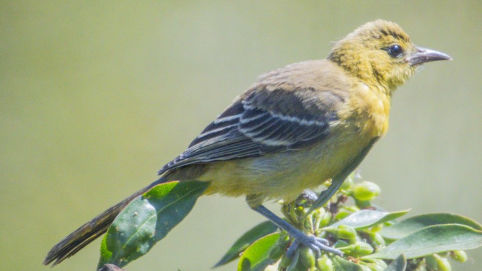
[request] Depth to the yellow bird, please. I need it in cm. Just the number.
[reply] 31.4
